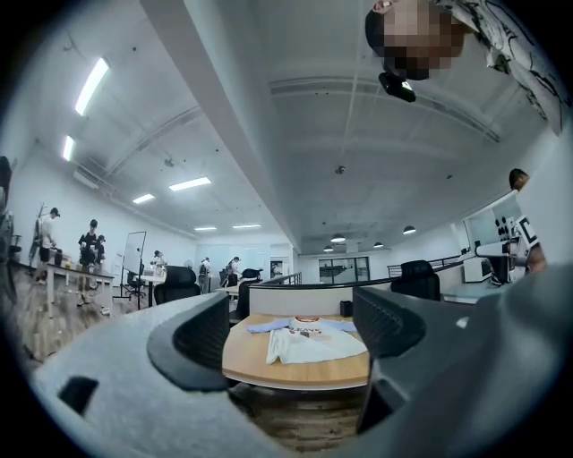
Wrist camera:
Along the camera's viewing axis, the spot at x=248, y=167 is 1.28 meters out.
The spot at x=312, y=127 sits 2.17 meters from the camera.
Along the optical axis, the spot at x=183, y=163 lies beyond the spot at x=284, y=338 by 2.13 meters.
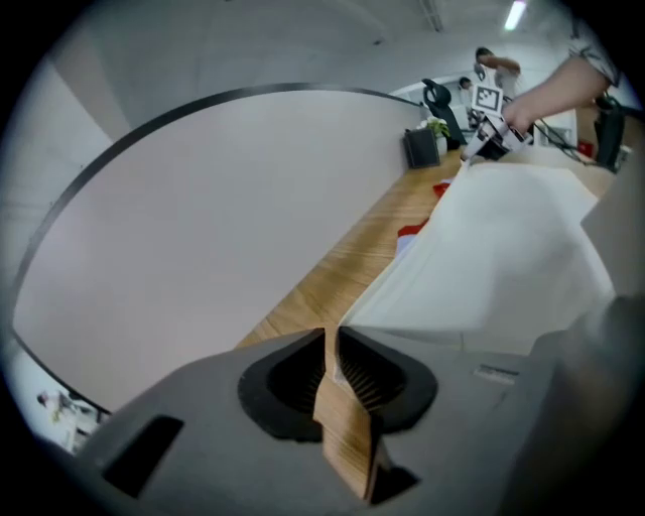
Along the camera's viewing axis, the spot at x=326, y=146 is 0.20 meters out.
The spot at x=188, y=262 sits 0.11 meters from the camera.
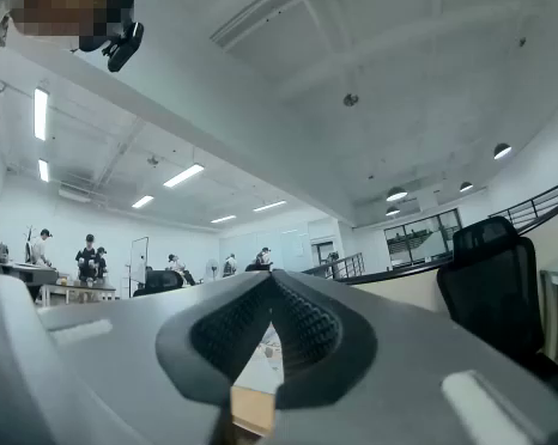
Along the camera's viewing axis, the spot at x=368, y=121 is 3.05 meters out.
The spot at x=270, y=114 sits 2.15 meters from the camera.
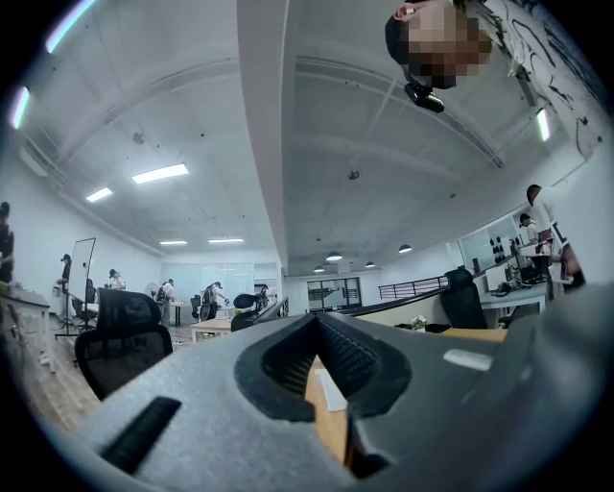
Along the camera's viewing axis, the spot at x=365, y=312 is 0.83 meters out.
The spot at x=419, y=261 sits 5.39 meters from the camera.
